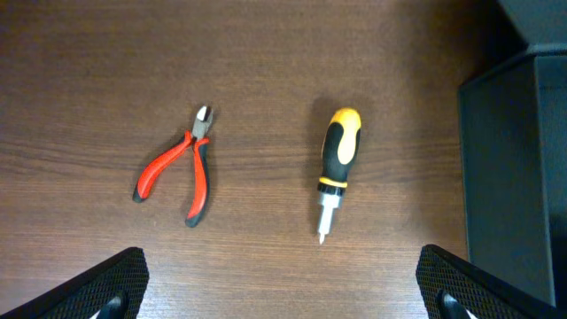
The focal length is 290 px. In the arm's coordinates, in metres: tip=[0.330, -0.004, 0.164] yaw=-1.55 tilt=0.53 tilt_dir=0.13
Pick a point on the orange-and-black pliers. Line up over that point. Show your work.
Orange-and-black pliers: at (193, 138)
Going straight down, the gripper lands at: (293, 209)
Offset right in the image ≈ -0.094 m
Offset up in the image ≈ 0.064 m
Image right, in the arm's axes = (cos(yaw), sin(yaw)) = (cos(-1.55), sin(-1.55)) = (0.021, -1.000)
Image up, in the arm's axes = (-sin(yaw), cos(yaw)) = (1.000, 0.021)
Move = offset right × image right + offset up × image up = -0.094 × (0.021, -1.000) + 0.064 × (1.000, 0.021) = (0.062, 0.095) m
New position = tip + move = (0.330, -0.004) + (0.062, 0.095) = (0.392, 0.091) m
Length of the move = √(0.062² + 0.095²) = 0.113 m
Lined up before the move (within 0.02 m)? 0.113 ≥ 0.02, so no
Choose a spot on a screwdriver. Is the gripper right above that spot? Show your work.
Screwdriver: at (341, 141)
Going straight down, the gripper lands at: (293, 209)
Offset right in the image ≈ 0.039 m
Offset up in the image ≈ 0.059 m
Image right, in the arm's axes = (cos(yaw), sin(yaw)) = (cos(-1.55), sin(-1.55)) = (0.021, -1.000)
Image up, in the arm's axes = (-sin(yaw), cos(yaw)) = (1.000, 0.021)
Move = offset right × image right + offset up × image up = 0.039 × (0.021, -1.000) + 0.059 × (1.000, 0.021) = (0.060, -0.038) m
New position = tip + move = (0.330, -0.004) + (0.060, -0.038) = (0.390, -0.042) m
Length of the move = √(0.060² + (-0.038)²) = 0.071 m
Lined up (within 0.02 m)? 0.071 ≥ 0.02, so no
